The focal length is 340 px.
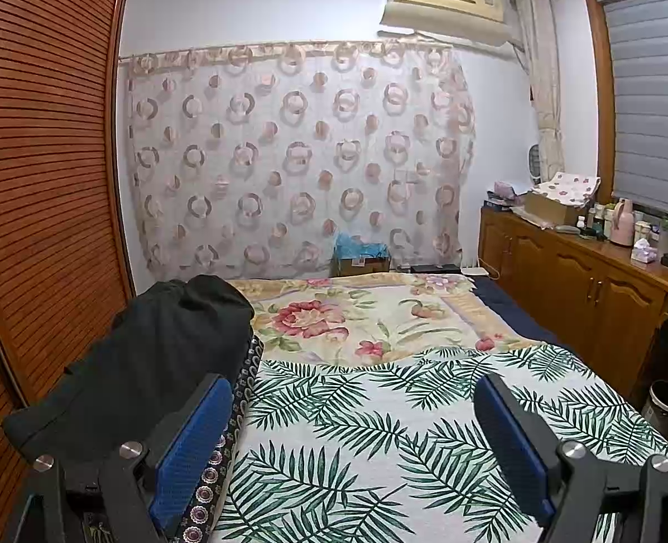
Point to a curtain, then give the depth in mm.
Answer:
(299, 154), 2010 mm

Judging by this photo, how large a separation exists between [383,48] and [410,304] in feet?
5.349

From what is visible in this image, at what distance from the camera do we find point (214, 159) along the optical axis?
1.939m

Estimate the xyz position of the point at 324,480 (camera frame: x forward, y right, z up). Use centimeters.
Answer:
(29.6, -1.2, -20.5)

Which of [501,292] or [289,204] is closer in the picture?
[501,292]

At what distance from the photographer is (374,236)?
2207 mm

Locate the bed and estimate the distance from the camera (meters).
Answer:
(361, 474), 0.303 meters

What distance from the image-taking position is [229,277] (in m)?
2.174

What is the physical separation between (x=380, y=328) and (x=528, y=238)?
1.214 metres

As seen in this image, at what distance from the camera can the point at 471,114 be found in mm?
2007

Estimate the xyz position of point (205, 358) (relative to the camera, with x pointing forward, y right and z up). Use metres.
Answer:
(0.308, -0.124, -0.082)

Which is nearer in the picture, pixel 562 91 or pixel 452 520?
pixel 452 520

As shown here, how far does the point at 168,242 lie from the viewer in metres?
2.042

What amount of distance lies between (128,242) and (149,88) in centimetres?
98.8

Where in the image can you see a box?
[361, 262]

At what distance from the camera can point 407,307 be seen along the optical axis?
4.246 feet

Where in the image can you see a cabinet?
[583,289]

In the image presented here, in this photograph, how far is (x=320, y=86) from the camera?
6.193ft

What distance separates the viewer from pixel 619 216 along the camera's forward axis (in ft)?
4.195

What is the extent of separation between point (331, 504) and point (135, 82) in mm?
2370

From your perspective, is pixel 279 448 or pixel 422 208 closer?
pixel 279 448

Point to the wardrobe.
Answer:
[26,193]
